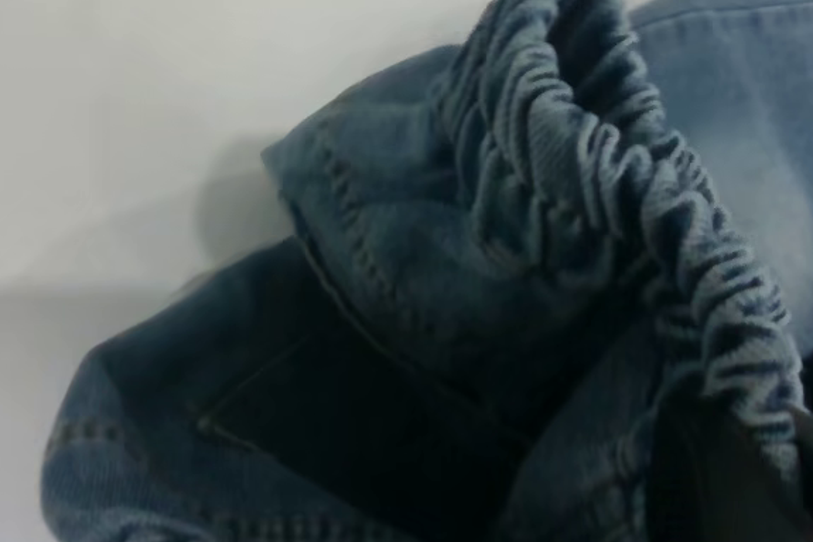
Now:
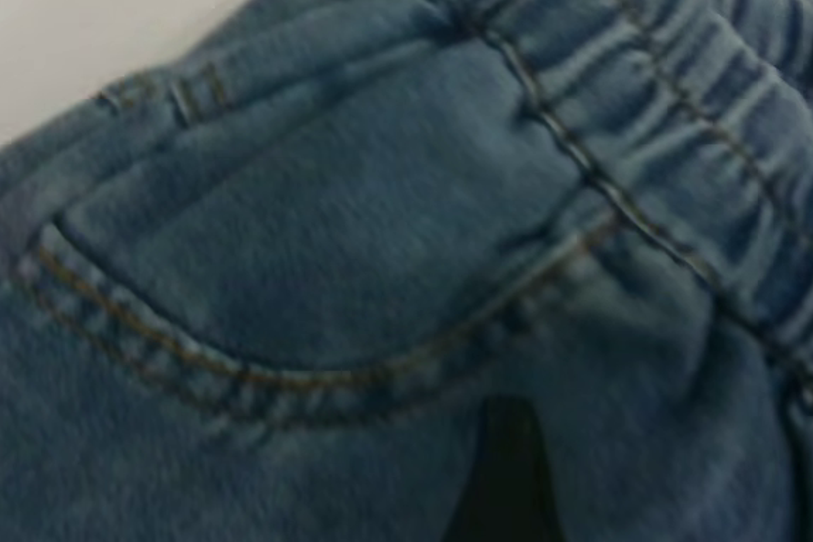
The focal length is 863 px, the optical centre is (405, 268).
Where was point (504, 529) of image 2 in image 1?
on the gripper
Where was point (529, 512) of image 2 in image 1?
on the gripper
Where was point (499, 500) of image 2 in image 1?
on the gripper
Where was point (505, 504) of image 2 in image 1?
on the gripper
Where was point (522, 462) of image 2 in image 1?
on the gripper
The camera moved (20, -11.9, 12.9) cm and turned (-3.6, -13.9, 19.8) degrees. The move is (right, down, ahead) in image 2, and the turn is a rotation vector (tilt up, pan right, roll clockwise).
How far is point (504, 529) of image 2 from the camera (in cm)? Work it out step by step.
Match in image 1: it moves with the camera, so can't triangulate
Depth ≈ 9.1 cm
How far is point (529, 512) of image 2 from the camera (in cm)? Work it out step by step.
Match in image 1: it moves with the camera, so can't triangulate
Depth ≈ 9.5 cm
